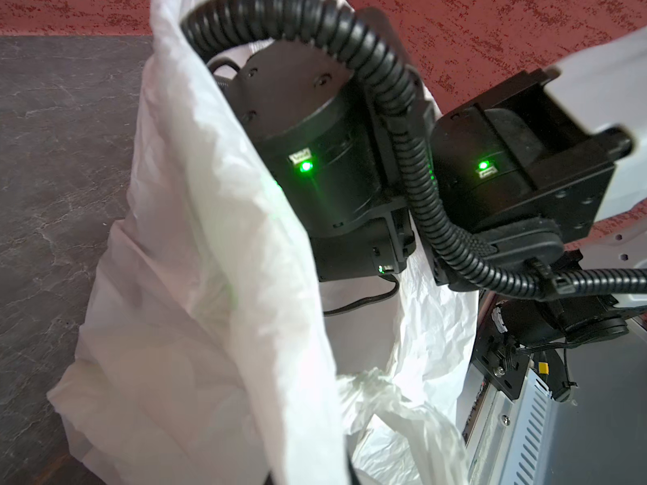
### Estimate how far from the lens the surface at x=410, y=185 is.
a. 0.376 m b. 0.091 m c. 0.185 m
b. 0.091 m

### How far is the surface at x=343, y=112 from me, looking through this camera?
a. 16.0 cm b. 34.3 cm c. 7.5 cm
c. 7.5 cm

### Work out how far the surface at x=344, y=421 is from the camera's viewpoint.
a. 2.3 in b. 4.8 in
b. 4.8 in

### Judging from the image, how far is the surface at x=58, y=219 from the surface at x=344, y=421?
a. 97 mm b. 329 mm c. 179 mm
b. 329 mm

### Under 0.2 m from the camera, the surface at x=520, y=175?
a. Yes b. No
a. Yes

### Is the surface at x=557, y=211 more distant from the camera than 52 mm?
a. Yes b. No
a. Yes

